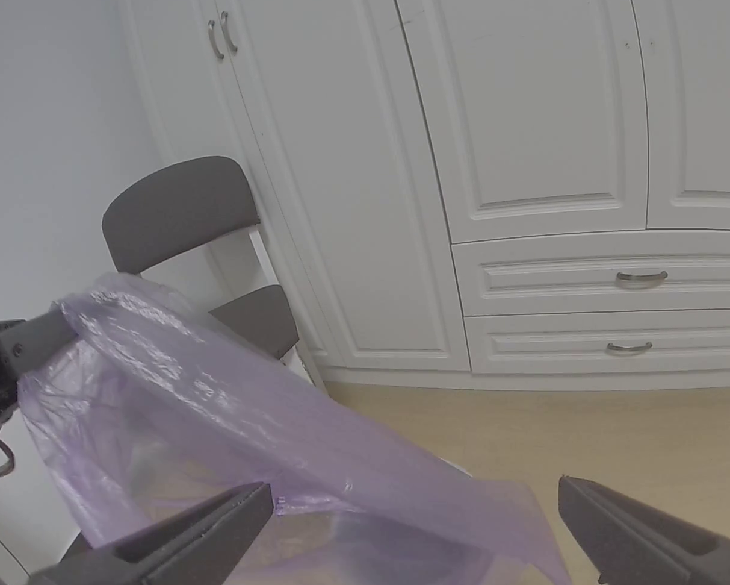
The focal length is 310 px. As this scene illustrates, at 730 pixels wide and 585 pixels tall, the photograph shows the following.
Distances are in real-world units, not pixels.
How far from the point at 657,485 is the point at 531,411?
0.36m

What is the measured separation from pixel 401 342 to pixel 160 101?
3.241 feet

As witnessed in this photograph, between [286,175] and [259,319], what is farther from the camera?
[286,175]

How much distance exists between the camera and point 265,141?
70.6 centimetres

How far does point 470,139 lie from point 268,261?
55.8cm

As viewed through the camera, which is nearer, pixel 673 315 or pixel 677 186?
pixel 677 186

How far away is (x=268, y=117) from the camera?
0.67m

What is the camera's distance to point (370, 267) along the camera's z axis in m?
0.76

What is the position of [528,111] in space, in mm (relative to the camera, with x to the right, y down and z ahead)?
(273, -324, 465)

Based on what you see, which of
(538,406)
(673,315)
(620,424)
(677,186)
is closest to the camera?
(677,186)

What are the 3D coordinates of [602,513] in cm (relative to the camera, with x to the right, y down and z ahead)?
(5.9, 5.5, 5.3)

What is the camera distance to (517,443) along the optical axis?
63.2 centimetres

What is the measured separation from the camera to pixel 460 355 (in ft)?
2.57

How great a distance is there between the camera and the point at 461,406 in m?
0.80

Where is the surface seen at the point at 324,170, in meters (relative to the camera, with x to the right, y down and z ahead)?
(-0.094, -0.272, 0.686)

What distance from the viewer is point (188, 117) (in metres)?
0.76

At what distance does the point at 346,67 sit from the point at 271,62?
18.5 cm

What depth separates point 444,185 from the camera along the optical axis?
1.953 feet

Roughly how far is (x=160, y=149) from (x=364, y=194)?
69.5 cm

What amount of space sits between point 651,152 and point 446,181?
0.39 m

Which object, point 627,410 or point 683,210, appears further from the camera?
point 627,410

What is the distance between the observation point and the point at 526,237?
1.871 ft

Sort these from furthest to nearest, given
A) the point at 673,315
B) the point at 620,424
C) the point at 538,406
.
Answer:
the point at 538,406, the point at 620,424, the point at 673,315
